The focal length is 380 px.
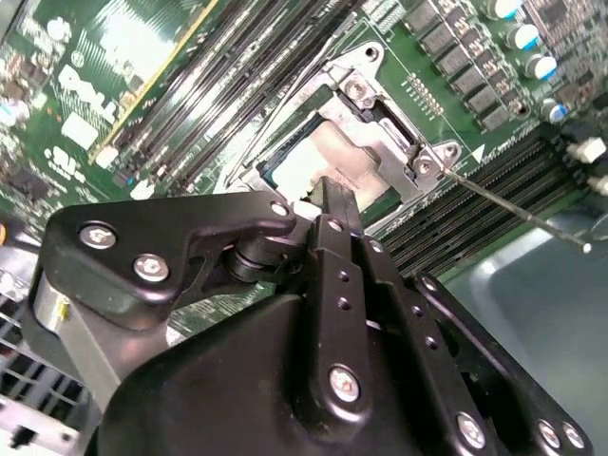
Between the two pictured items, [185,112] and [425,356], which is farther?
[185,112]

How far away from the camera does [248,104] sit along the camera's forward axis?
15.9 centimetres

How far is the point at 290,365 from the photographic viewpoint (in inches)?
2.73

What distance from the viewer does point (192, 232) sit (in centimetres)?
8.5

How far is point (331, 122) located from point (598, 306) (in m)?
0.128

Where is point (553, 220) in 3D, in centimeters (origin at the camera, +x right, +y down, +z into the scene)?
(12.4, -0.3, 18.4)

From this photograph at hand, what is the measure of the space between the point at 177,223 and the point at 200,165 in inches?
3.76

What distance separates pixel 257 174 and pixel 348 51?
0.064 metres

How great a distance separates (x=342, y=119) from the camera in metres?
0.149

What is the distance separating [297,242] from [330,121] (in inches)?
2.56

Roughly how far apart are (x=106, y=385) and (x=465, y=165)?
16.3 cm

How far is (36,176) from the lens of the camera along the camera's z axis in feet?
0.602

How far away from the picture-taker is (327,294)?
0.082m

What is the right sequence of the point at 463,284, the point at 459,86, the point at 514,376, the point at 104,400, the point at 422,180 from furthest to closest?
the point at 463,284 → the point at 422,180 → the point at 459,86 → the point at 514,376 → the point at 104,400

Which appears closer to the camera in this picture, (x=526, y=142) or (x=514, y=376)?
(x=514, y=376)

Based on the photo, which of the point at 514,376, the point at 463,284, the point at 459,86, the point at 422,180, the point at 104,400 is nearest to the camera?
the point at 104,400

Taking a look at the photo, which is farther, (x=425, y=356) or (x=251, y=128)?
(x=251, y=128)

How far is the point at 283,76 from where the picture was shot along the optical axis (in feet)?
0.502

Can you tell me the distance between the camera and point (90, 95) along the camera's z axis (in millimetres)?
162

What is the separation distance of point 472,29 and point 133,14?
0.428 feet

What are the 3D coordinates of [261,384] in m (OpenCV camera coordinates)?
(-0.007, 0.027, 0.063)

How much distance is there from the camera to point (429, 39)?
13.9 cm

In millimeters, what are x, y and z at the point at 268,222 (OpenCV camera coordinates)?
(-9, -1, 105)
